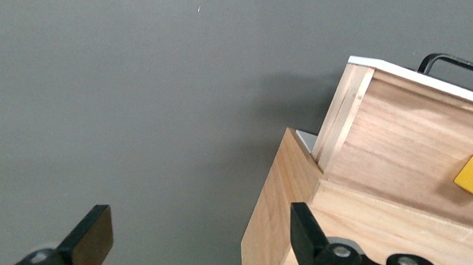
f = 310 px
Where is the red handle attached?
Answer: The handle at the upper right is black, not red, and it's on the white panel of the wooden drawer.
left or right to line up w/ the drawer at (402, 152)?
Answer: right
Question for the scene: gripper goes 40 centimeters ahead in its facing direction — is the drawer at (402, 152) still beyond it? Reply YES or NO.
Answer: NO
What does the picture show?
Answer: A gripper's two dark fingers are near a wooden box with an open drawer that has a white front, a black handle and something yellow inside, on a plain grey surface.
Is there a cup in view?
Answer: No, there's no cup.
